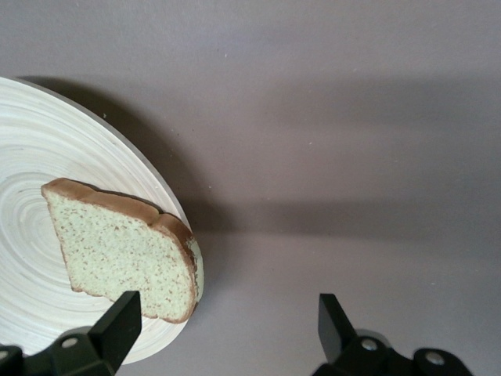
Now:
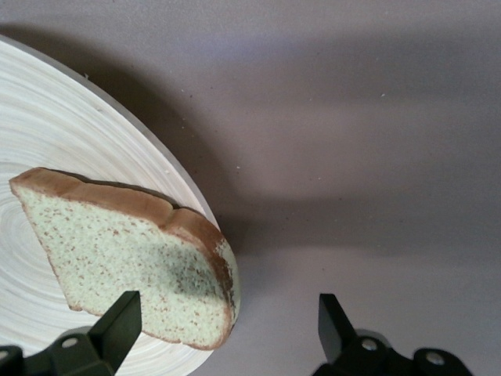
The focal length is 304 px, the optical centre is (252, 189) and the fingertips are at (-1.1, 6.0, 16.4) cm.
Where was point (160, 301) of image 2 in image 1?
[145, 282]
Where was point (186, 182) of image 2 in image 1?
[169, 195]
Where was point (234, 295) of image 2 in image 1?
[198, 278]
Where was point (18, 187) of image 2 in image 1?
[47, 191]
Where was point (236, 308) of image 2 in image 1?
[200, 288]
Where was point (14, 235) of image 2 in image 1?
[34, 228]
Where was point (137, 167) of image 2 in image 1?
[135, 182]
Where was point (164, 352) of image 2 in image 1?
[145, 330]
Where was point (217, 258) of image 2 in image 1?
[186, 249]
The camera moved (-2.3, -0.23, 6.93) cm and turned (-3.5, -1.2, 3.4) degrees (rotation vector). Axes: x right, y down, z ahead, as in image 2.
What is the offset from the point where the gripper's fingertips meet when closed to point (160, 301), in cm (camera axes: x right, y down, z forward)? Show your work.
In image 1: (145, 282)
Lens distortion: small
With the camera's turn undone = (145, 282) rotated by (3.5, 1.2, -3.4) degrees = (159, 267)
Disparity in y = 267 − 301 = -34 px
Pixels from centre = 267 − 189 = 78 px
Depth = (focal length × move down − pixels from centre × move ahead) ÷ disparity = (304 × (-0.23) − 78 × 6.93) ÷ (-34) = (-69.92 − 540.54) ÷ (-34) = -610.46 ÷ (-34) = 18.0 cm
Right of the camera = (x − centre x) × depth ÷ focal length = (160 − 252) × 18.0 ÷ 304 = -5.4 cm
Down from the camera = (y − centre y) × depth ÷ focal length = (301 − 189) × 18.0 ÷ 304 = 6.6 cm
Offset = (right, down, depth) − fingertips = (-5.4, 6.6, 18.0) − (-1.1, 6.0, 16.4) = (-4.3, 0.6, 1.6) cm
Would the fingertips close on that exact spot? no
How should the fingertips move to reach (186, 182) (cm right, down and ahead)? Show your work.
In image 1: (169, 195)
Lens distortion: small, but the point shifts too little to triangulate reliably
Estimated depth ≈ 15.3 cm
Right of the camera = (x − centre x) × depth ÷ focal length = (186 − 252) × 15.3 ÷ 304 = -3.3 cm
Down from the camera = (y − centre y) × depth ÷ focal length = (182 − 189) × 15.3 ÷ 304 = -0.4 cm
Offset = (right, down, depth) − fingertips = (-3.3, -0.4, 15.3) − (-1.1, 6.0, 16.4) = (-2.2, -6.4, -1.1) cm
Would the fingertips close on that exact spot? no
